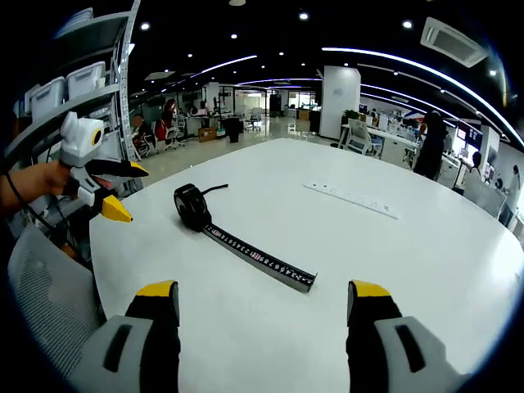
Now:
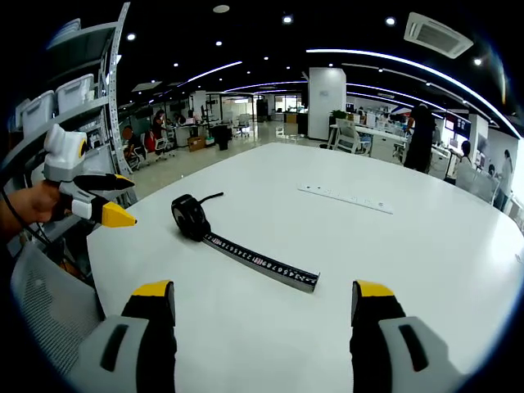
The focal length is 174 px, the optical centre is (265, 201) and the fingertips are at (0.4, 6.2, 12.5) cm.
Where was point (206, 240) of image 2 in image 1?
[206, 231]
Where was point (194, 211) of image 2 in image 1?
[196, 201]
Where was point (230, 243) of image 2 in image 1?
[229, 236]
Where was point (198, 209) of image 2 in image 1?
[200, 199]
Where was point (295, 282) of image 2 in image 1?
[292, 281]
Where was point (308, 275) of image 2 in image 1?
[305, 275]
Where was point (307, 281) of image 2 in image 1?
[303, 281]
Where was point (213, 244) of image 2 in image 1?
[212, 235]
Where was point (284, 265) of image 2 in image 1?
[281, 262]
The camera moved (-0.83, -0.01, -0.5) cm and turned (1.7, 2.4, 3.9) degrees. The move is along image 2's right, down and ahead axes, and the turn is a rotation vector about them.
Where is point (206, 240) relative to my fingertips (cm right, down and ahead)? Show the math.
Match in image 1: (206, 231)
Lens distortion: small
Corrected for the turn = (206, 231) rotated by (-1.7, -2.4, -3.9) degrees = (200, 241)
Parallax in x = 200 - 206 = -6 px, too small to triangulate
Estimated depth ≈ 32.6 cm
Right of the camera ≈ -11.6 cm
Down from the camera ≈ 7.7 cm
From the fingertips = (right, down, depth) - fingertips = (-11.6, 7.7, 32.6) - (0.4, 6.2, 12.5) = (-12.0, 1.5, 20.1) cm
Between the fingers? no
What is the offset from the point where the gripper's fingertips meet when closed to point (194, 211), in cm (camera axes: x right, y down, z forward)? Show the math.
Match in image 1: (196, 201)
Lens distortion: small
Corrected for the turn = (196, 201) rotated by (-1.7, -2.4, -3.9) degrees = (188, 211)
Parallax in x = 188 - 194 = -6 px, too small to triangulate
Estimated depth ≈ 31.6 cm
Right of the camera ≈ -13.7 cm
Down from the camera ≈ 1.9 cm
From the fingertips = (right, down, depth) - fingertips = (-13.7, 1.9, 31.6) - (0.4, 6.2, 12.5) = (-14.1, -4.3, 19.1) cm
Between the fingers? no
